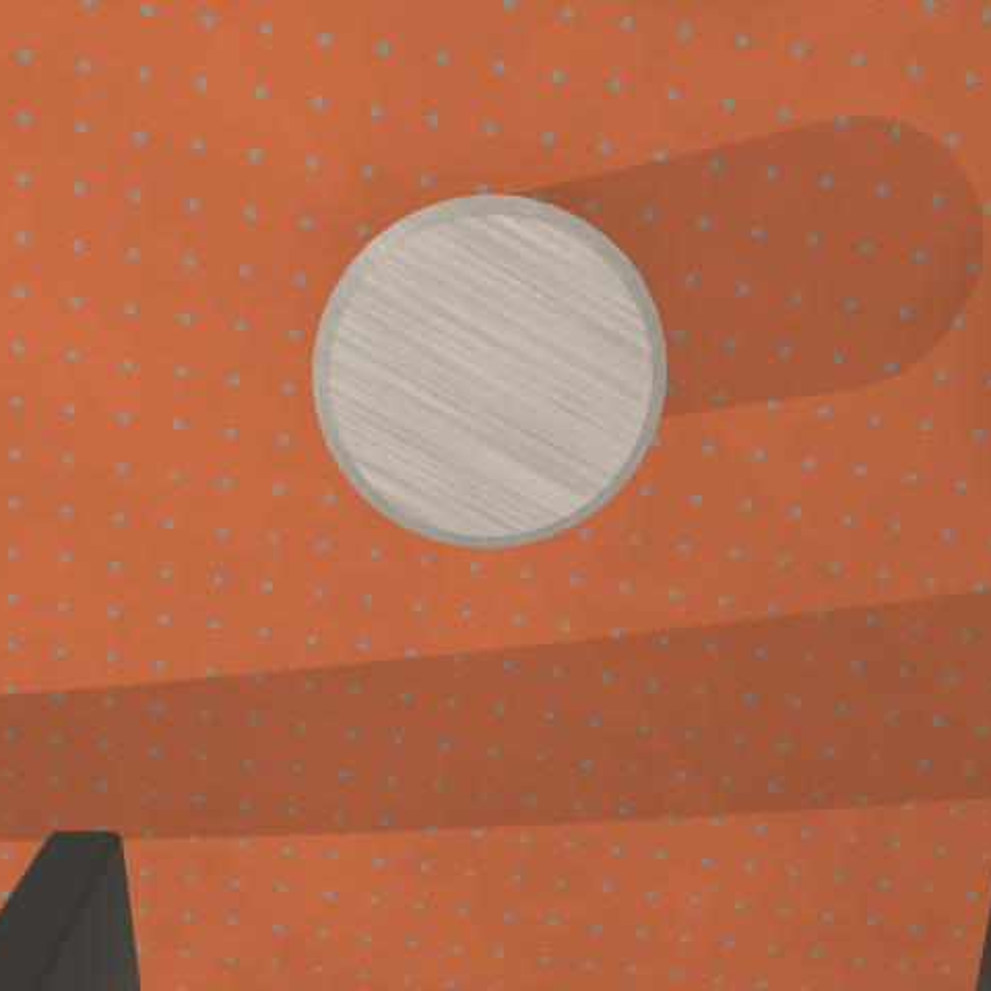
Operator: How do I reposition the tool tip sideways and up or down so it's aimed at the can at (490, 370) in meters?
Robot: Left by 0.003 m and up by 0.040 m
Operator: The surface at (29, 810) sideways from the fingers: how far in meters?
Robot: Left by 0.165 m
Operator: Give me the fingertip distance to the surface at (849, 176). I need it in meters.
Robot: About 0.263 m
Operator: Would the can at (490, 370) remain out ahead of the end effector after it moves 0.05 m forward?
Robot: Yes
